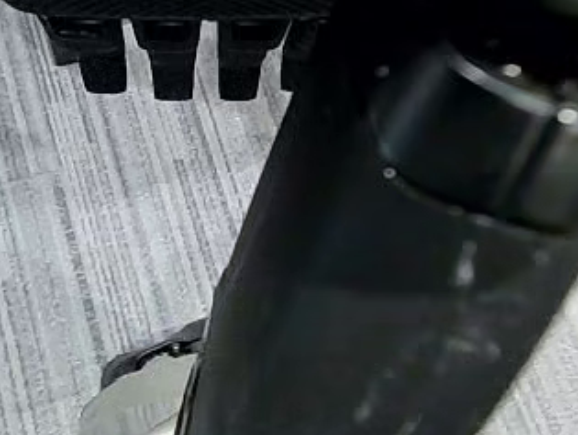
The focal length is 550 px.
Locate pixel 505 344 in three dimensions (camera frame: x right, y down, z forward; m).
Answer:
(0.023, 0.014, 0.066)

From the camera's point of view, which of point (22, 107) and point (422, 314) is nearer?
point (422, 314)

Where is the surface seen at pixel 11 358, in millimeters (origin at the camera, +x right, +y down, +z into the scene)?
(-283, 146, 552)

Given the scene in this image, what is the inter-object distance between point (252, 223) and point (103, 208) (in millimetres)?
564

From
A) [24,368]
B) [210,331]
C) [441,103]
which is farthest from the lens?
[24,368]

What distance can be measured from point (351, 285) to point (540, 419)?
0.709m

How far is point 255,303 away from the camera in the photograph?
0.072m

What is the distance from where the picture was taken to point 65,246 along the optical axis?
0.583 meters

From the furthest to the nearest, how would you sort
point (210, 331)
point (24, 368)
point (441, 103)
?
point (24, 368)
point (210, 331)
point (441, 103)

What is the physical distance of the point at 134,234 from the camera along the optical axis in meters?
0.605

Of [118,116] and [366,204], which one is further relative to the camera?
[118,116]

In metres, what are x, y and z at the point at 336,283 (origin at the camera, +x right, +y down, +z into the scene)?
(0.005, 0.007, 0.064)

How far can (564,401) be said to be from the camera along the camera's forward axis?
27.41 inches

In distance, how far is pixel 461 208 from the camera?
2.22 inches

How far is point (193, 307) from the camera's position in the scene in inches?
23.97

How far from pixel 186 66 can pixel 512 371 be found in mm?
96

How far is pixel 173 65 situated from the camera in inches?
5.10

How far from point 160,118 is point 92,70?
519 mm

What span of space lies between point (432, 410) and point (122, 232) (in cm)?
56.8

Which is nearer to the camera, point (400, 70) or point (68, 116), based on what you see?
point (400, 70)

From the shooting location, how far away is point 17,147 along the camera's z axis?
1.927 ft

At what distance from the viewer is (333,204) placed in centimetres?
6.1

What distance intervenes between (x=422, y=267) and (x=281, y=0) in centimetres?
4.0
